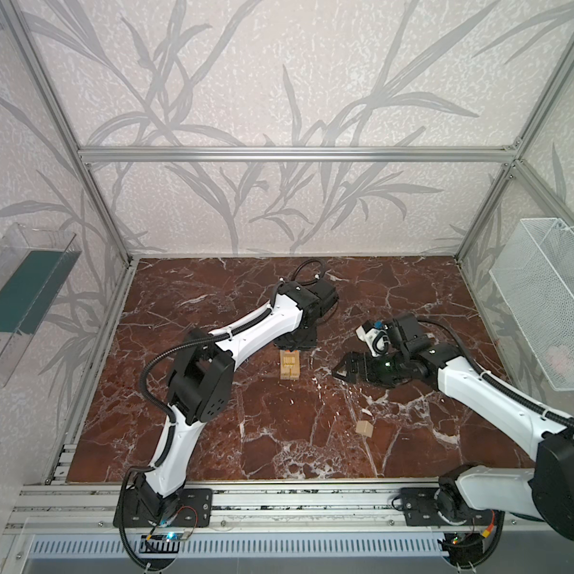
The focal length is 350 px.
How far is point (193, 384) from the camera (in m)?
0.547
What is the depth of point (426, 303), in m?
1.117
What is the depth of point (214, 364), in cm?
51.8
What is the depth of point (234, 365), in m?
0.525
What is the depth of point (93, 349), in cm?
106.3
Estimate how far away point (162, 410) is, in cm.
55.2
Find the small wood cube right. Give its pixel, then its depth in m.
(364, 427), 0.850 m
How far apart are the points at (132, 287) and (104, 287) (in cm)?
9.1
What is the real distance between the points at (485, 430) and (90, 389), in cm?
102.3
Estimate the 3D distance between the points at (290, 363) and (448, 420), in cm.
42.0
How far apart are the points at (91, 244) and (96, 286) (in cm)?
13.6
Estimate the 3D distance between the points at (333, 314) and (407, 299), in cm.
43.6
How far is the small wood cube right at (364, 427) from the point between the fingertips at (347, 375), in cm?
13.4
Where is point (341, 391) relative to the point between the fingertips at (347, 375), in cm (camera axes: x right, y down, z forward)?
0.1, 6.1, 8.4
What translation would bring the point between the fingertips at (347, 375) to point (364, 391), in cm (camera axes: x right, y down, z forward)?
6.2, 6.3, 8.4
